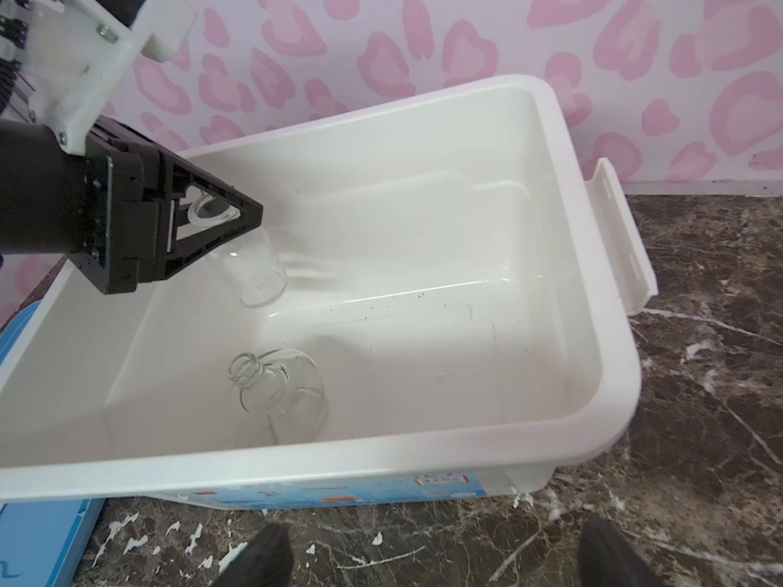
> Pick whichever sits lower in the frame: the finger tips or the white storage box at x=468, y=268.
the finger tips
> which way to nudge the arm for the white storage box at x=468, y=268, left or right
right
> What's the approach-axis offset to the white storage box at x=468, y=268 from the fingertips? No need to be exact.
12 inches
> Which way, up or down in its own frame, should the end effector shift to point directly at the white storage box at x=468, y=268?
down
